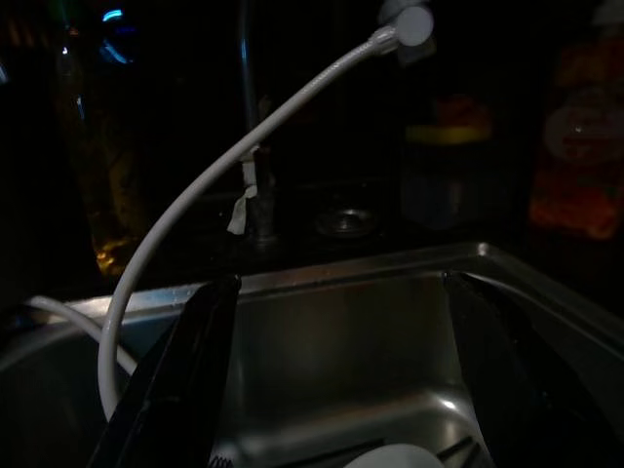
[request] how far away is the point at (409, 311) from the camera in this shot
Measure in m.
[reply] 0.450
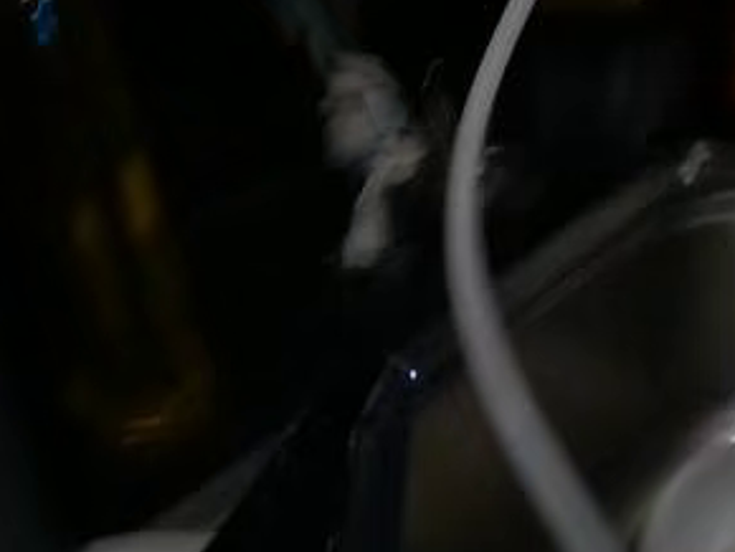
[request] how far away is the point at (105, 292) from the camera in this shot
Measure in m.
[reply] 0.441
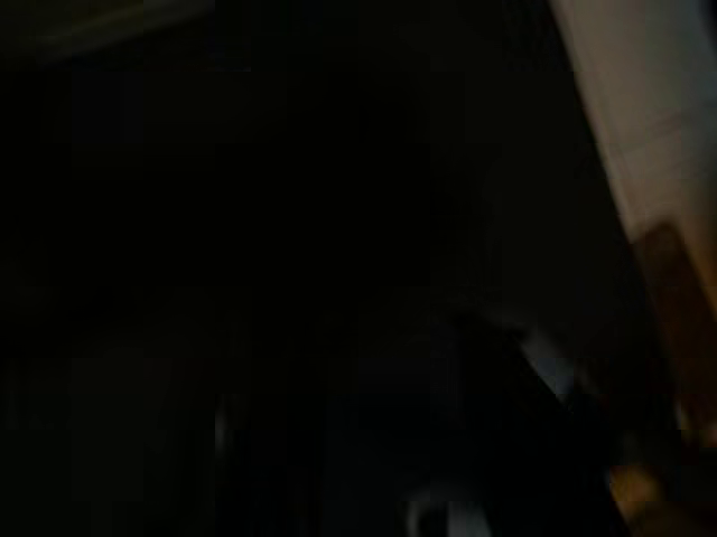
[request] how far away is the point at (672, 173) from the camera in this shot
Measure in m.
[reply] 0.825
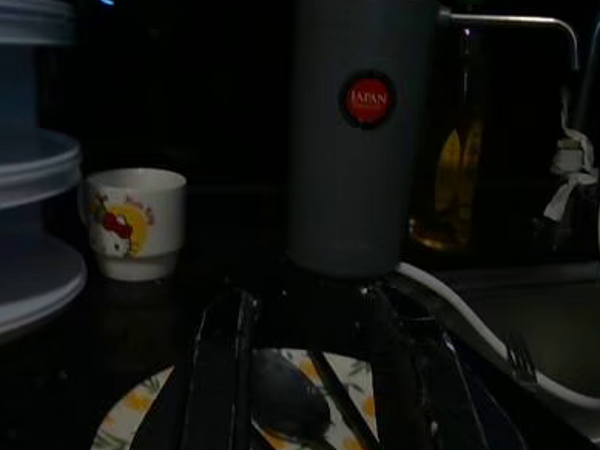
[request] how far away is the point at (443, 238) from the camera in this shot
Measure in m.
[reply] 0.664
